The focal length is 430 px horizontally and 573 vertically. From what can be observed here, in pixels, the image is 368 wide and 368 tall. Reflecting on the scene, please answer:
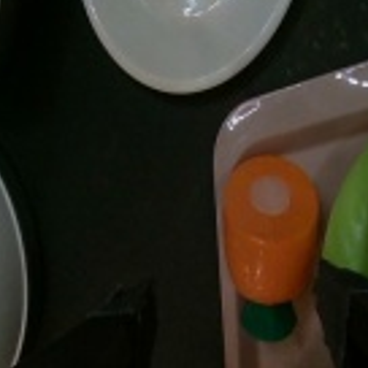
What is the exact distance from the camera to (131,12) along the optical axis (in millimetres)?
186

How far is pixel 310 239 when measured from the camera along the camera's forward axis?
0.482 ft

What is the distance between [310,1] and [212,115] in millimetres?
50

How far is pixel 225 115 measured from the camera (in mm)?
179

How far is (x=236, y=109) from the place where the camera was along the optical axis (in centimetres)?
17.1

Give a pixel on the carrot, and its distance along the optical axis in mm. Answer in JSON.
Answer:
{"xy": [274, 231], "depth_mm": 147}

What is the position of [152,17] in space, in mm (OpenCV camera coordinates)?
(-13, -51, 184)

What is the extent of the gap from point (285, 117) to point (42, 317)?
0.142 m

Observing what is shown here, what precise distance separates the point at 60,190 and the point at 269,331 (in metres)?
0.112

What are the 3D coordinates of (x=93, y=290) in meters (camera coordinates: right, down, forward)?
(-0.043, 0.039, 0.206)

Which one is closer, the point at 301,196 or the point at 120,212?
the point at 301,196

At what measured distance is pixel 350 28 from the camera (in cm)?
16.0

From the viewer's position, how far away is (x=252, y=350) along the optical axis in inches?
6.94

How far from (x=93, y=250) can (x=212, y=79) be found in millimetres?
84

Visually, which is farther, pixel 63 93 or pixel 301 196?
pixel 63 93

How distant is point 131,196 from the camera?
0.644ft

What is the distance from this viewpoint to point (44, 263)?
215 millimetres
